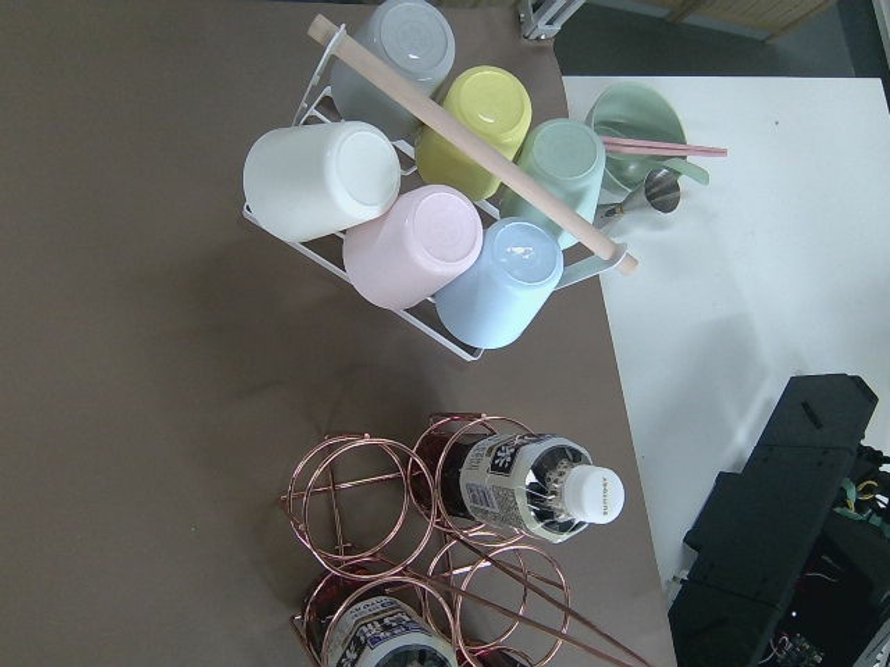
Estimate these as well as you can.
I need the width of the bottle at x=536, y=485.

0.059 m.

